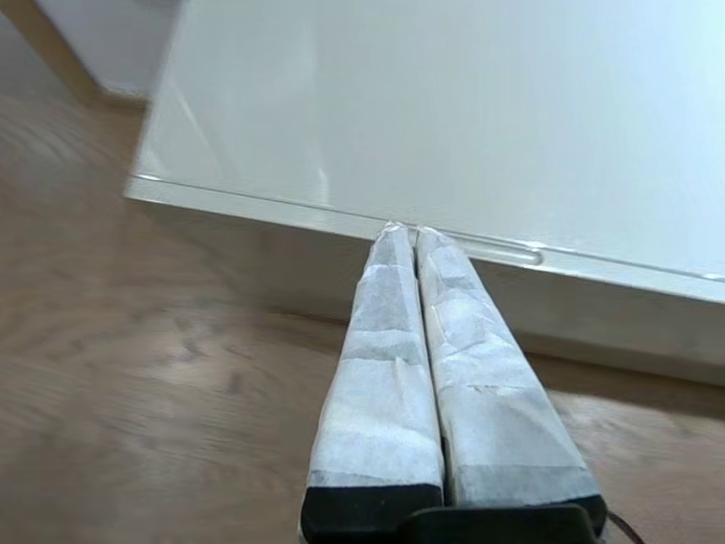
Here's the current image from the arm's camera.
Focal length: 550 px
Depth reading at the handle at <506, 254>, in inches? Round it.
Relative to the camera, the handle at <506, 254> sits at a depth of 18 inches.

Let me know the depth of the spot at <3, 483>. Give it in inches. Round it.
Seen from the camera, the spot at <3, 483> lies at a depth of 38 inches.

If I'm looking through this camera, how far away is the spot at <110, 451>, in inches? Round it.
Relative to the camera, the spot at <110, 451> sits at a depth of 39 inches.

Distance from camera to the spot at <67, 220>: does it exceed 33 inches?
yes

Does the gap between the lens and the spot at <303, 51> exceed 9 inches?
yes

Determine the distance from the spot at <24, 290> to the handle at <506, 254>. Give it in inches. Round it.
Measured point to point, the spot at <24, 290> and the handle at <506, 254> are 38 inches apart.

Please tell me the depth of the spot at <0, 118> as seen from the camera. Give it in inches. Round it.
The camera sees the spot at <0, 118> at a depth of 45 inches.

